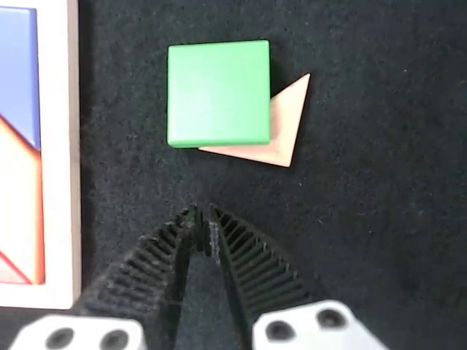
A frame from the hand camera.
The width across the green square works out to 34 millimetres.
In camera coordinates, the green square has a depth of 112 millimetres.
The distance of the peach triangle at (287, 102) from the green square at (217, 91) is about 26 millimetres.
